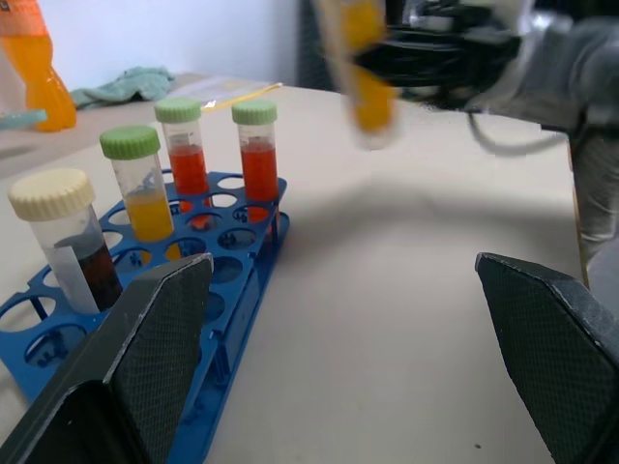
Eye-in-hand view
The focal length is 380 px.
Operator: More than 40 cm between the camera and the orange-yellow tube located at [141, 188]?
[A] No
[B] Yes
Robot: A
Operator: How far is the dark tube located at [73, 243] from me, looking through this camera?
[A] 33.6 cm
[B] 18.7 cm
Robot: B
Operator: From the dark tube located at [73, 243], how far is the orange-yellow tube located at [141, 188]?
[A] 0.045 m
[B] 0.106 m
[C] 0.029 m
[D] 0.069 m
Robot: D
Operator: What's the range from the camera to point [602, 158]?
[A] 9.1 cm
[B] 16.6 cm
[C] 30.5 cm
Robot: C
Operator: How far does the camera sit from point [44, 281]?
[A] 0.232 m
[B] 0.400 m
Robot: A
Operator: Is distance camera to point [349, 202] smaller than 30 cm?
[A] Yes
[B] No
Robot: B
